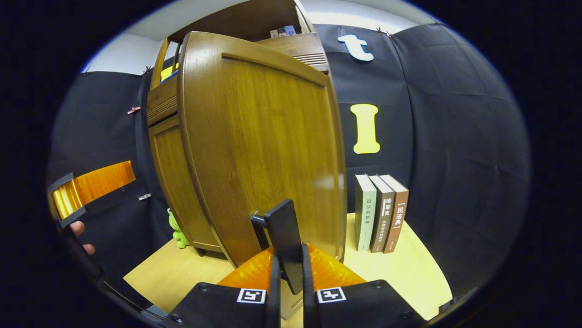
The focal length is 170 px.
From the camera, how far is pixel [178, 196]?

Depth: 16.6 in.

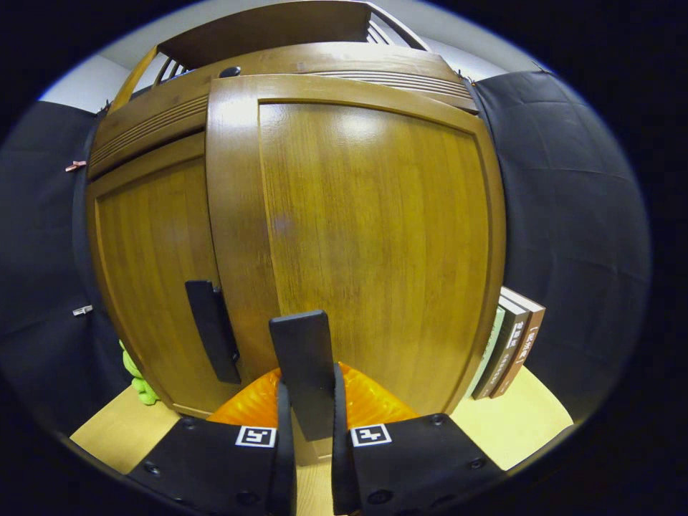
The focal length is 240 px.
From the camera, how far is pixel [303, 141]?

Depth: 5.4 in.

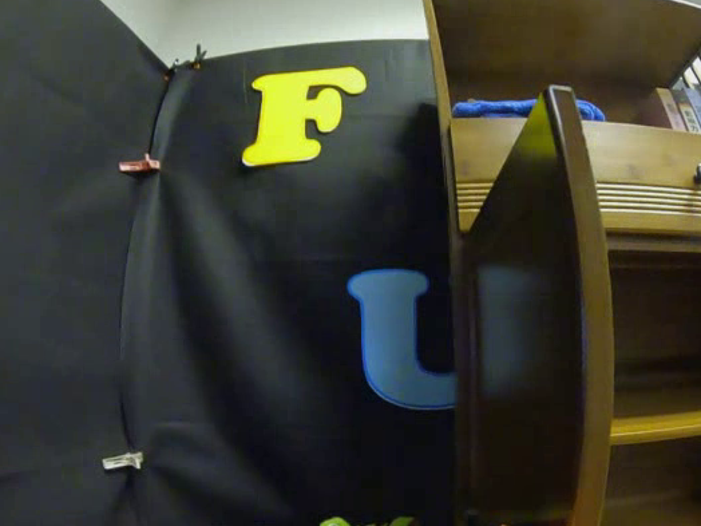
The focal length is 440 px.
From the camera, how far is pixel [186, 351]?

Depth: 34.1 in.

